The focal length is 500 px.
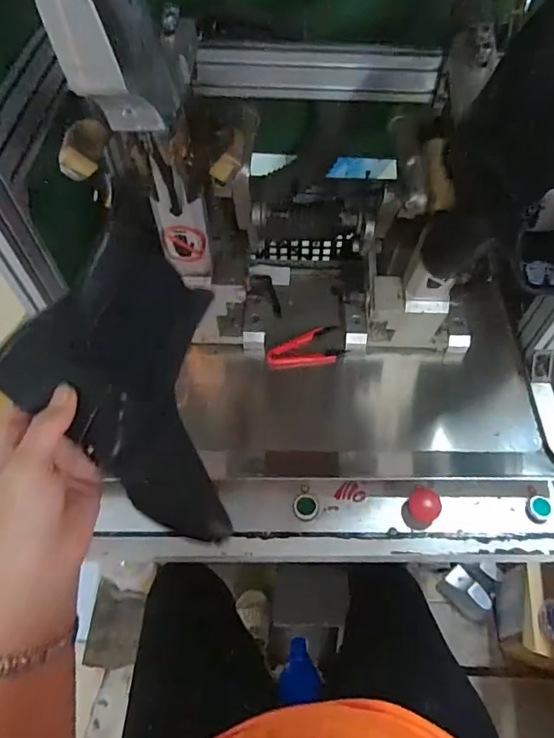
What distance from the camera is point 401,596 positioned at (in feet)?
2.59

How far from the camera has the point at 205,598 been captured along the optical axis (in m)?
0.82

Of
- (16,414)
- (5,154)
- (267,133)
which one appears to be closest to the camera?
(16,414)

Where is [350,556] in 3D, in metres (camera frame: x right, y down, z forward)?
(0.087, 0.217, 0.581)

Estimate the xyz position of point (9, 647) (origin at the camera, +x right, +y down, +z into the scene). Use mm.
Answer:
(-147, 154, 292)

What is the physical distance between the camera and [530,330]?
705 mm

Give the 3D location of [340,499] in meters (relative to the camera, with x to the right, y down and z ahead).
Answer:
(0.082, 0.162, 0.621)

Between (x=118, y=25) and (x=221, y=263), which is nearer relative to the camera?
(x=118, y=25)

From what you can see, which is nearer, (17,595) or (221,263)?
(17,595)

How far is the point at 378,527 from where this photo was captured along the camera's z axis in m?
0.60

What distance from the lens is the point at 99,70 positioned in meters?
0.32

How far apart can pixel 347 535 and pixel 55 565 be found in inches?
14.73

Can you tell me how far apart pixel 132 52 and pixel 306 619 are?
3.743 feet

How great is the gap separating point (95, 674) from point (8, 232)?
114.3cm

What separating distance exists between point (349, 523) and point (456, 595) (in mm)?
800

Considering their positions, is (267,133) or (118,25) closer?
(118,25)

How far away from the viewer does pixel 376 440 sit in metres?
0.86

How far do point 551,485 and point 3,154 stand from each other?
742mm

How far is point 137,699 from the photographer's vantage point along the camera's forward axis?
73.0 centimetres

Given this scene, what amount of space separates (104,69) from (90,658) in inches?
52.81

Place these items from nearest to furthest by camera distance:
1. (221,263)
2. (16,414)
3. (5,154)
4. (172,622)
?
1. (16,414)
2. (5,154)
3. (221,263)
4. (172,622)

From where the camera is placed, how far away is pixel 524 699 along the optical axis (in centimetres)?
115.0

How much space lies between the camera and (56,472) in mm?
307
